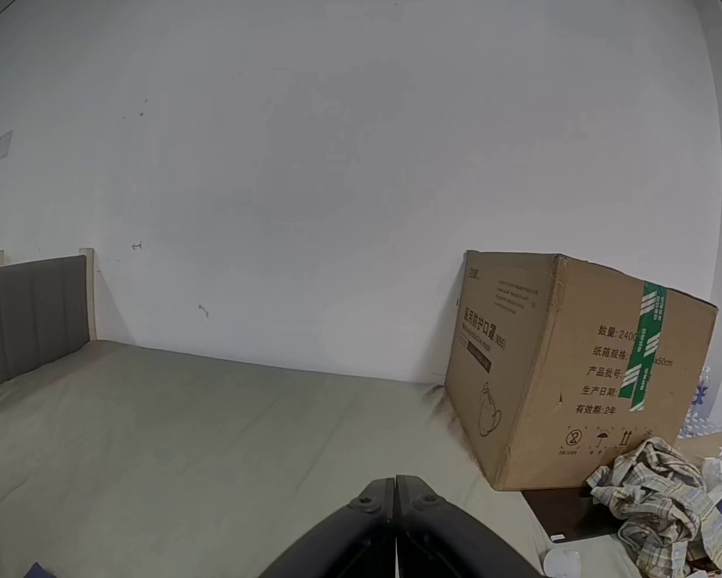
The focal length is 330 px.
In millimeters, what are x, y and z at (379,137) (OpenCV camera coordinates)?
(53, -524, 1075)

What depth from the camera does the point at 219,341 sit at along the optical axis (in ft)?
3.873

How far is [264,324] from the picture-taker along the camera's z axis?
1165mm

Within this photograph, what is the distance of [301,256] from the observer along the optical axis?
1134mm

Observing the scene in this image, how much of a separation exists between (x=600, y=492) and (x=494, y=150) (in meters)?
1.086

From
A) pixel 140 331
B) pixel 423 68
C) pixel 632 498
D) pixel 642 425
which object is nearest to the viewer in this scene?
pixel 632 498

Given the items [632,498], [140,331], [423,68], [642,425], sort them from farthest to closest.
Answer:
[140,331], [423,68], [642,425], [632,498]

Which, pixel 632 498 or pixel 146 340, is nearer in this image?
pixel 632 498

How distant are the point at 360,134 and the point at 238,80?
1.763 ft

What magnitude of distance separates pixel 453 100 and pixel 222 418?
1234 mm

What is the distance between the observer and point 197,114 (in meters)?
1.089

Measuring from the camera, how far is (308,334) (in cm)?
116.3

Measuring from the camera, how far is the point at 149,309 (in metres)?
1.182

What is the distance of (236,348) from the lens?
1.180 m

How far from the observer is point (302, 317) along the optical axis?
3.794ft

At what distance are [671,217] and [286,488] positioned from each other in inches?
69.34

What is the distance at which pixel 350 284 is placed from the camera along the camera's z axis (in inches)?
44.80

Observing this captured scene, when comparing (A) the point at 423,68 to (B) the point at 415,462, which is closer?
(B) the point at 415,462

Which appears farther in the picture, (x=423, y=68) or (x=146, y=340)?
(x=146, y=340)

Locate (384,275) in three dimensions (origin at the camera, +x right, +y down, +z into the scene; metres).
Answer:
(0.080, -0.047, 1.129)

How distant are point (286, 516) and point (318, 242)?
33.59 inches

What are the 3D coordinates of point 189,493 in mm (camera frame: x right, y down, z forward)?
(-321, 347, 467)

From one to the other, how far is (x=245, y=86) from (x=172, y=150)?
1.193ft
